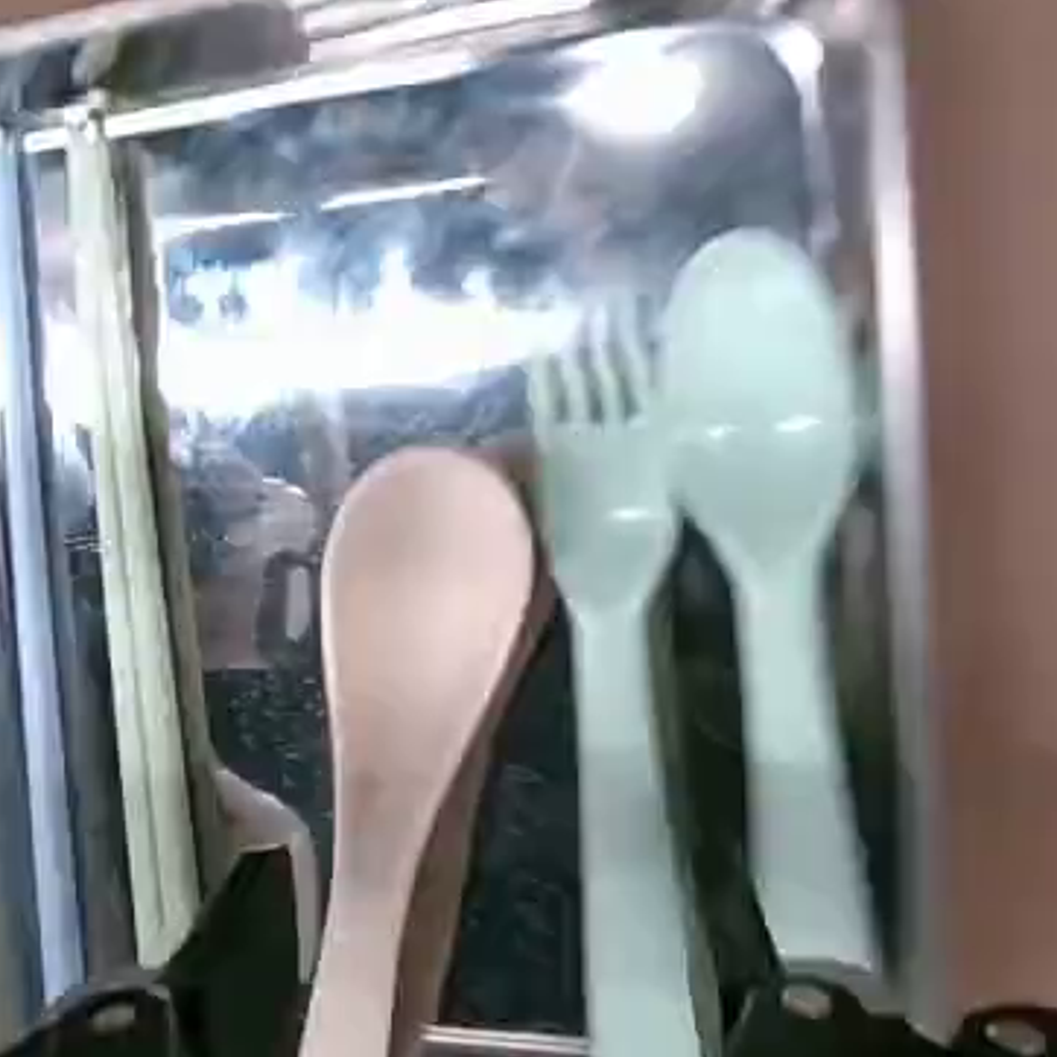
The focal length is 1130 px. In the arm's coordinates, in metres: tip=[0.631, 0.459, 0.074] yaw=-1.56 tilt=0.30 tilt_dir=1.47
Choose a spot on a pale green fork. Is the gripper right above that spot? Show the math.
Pale green fork: at (623, 775)
Spot straight below the gripper: (602, 759)
Offset right in the image ≈ 0.003 m
Offset up in the image ≈ -0.002 m
Image right, in the arm's axes = (cos(yaw), sin(yaw)) = (cos(-1.56), sin(-1.56)) = (0.011, -1.000)
Image up, in the arm's axes = (-sin(yaw), cos(yaw)) = (1.000, 0.011)
Move = offset right × image right + offset up × image up = 0.003 × (0.011, -1.000) + (-0.002) × (1.000, 0.011) = (-0.002, -0.003) m
New position = tip + move = (0.631, 0.459) + (-0.002, -0.003) = (0.629, 0.456) m
Length of the move = √((-0.002)² + (-0.003)²) = 0.004 m
Lined up (within 0.02 m)? 0.004 < 0.02, so yes
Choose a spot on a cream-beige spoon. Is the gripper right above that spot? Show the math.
Cream-beige spoon: at (410, 632)
Spot straight below the gripper: (602, 759)
Offset right in the image ≈ -0.028 m
Offset up in the image ≈ 0.027 m
Image right, in the arm's axes = (cos(yaw), sin(yaw)) = (cos(-1.56), sin(-1.56)) = (0.011, -1.000)
Image up, in the arm's axes = (-sin(yaw), cos(yaw)) = (1.000, 0.011)
Move = offset right × image right + offset up × image up = -0.028 × (0.011, -1.000) + 0.027 × (1.000, 0.011) = (0.027, 0.028) m
New position = tip + move = (0.631, 0.459) + (0.027, 0.028) = (0.658, 0.487) m
Length of the move = √(0.027² + 0.028²) = 0.039 m
Lined up (within 0.02 m)? 0.039 ≥ 0.02, so no
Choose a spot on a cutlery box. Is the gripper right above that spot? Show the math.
Cutlery box: at (892, 541)
Spot straight below the gripper: (602, 759)
Offset right in the image ≈ 0.049 m
Offset up in the image ≈ 0.042 m
Image right, in the arm's axes = (cos(yaw), sin(yaw)) = (cos(-1.56), sin(-1.56)) = (0.011, -1.000)
Image up, in the arm's axes = (-sin(yaw), cos(yaw)) = (1.000, 0.011)
Move = offset right × image right + offset up × image up = 0.049 × (0.011, -1.000) + 0.042 × (1.000, 0.011) = (0.043, -0.049) m
New position = tip + move = (0.631, 0.459) + (0.043, -0.049) = (0.674, 0.410) m
Length of the move = √(0.043² + (-0.049)²) = 0.065 m
Lined up (within 0.02 m)? 0.065 ≥ 0.02, so no
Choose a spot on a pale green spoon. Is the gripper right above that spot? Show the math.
Pale green spoon: at (775, 541)
Spot straight below the gripper: (602, 759)
Offset right in the image ≈ 0.030 m
Offset up in the image ≈ 0.042 m
Image right, in the arm's axes = (cos(yaw), sin(yaw)) = (cos(-1.56), sin(-1.56)) = (0.011, -1.000)
Image up, in the arm's axes = (-sin(yaw), cos(yaw)) = (1.000, 0.011)
Move = offset right × image right + offset up × image up = 0.030 × (0.011, -1.000) + 0.042 × (1.000, 0.011) = (0.042, -0.030) m
New position = tip + move = (0.631, 0.459) + (0.042, -0.030) = (0.673, 0.429) m
Length of the move = √(0.042² + (-0.030)²) = 0.052 m
Lined up (within 0.02 m)? 0.052 ≥ 0.02, so no
